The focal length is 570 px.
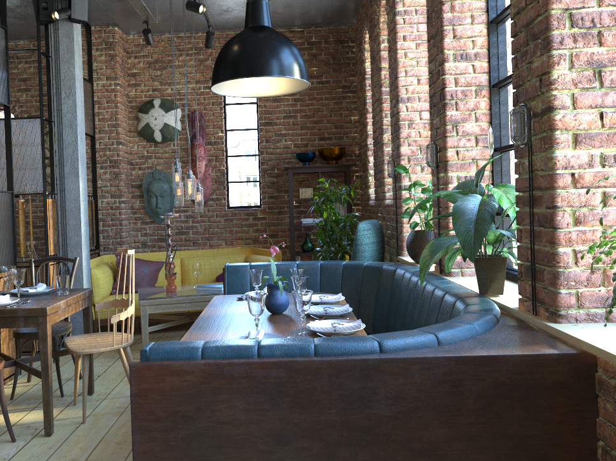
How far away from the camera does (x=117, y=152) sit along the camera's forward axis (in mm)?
6174

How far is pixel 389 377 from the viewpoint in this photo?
66.9 inches

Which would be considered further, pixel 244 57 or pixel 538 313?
pixel 244 57

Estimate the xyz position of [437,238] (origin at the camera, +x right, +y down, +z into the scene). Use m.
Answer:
(0.56, 0.03, 2.53)

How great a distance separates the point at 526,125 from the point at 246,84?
165cm

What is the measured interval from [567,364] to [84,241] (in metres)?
4.44

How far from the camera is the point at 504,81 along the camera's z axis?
295 centimetres

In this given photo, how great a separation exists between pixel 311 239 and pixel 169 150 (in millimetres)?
1972

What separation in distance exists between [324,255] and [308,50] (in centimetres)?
263

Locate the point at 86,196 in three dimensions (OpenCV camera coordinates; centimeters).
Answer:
(-209, -32, 520)

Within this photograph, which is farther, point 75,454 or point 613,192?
point 75,454

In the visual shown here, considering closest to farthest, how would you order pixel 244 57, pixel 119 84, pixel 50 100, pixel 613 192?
pixel 613 192
pixel 244 57
pixel 50 100
pixel 119 84

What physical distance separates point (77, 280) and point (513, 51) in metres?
4.24

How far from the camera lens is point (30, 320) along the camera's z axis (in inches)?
120

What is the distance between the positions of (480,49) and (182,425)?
97.9 inches

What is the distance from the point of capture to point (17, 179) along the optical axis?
4.78 m

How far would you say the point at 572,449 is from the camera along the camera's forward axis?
1.73 metres

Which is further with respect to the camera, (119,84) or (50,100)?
(119,84)

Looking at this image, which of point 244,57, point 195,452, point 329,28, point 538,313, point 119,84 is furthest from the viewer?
point 329,28

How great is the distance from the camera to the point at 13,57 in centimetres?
643

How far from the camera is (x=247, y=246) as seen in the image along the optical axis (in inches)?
262

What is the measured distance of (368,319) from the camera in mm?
3848

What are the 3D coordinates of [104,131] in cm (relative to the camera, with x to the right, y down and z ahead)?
(-227, -110, 616)
